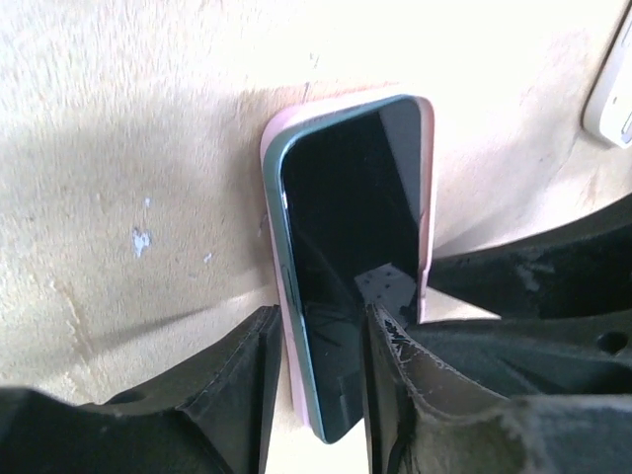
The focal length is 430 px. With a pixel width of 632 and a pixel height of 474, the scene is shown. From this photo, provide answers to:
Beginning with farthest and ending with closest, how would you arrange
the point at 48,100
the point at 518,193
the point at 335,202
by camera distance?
1. the point at 518,193
2. the point at 335,202
3. the point at 48,100

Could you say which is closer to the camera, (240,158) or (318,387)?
(240,158)

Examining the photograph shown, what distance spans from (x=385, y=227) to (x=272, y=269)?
0.048m

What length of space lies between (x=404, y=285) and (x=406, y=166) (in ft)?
0.179

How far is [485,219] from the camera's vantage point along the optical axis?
23.4 cm

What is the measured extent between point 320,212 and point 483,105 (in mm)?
104

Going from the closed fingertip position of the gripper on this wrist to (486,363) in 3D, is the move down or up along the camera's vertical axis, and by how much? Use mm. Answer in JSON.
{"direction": "down", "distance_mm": 24}

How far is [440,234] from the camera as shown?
0.216 meters

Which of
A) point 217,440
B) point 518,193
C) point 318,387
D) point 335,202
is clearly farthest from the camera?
point 518,193

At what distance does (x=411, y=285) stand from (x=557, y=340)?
0.066 metres

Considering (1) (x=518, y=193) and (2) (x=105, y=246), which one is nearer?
(2) (x=105, y=246)

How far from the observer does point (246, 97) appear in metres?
0.131

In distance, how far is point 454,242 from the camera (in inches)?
8.89

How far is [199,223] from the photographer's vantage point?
139 millimetres

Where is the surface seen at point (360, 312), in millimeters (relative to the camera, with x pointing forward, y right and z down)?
(174, 19, 31)

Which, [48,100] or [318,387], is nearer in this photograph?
[48,100]

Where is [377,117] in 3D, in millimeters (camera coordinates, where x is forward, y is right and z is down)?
(150, 22, -42)

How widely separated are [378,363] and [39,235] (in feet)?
0.309

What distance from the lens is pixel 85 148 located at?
0.113m

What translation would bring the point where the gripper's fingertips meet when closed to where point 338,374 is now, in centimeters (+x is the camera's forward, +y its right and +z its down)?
(2.8, 0.7, 3.1)

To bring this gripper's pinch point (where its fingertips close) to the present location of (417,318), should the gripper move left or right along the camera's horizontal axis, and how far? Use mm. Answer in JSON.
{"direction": "right", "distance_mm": 47}

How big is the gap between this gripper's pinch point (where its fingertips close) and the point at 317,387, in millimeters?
41

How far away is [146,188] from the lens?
12.5cm

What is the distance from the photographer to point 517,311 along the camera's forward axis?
0.201 metres

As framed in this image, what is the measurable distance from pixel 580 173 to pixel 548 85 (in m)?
0.094

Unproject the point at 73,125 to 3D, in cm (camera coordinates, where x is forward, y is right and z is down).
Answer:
(11.0, -6.0, -2.8)

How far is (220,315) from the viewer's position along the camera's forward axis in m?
0.158
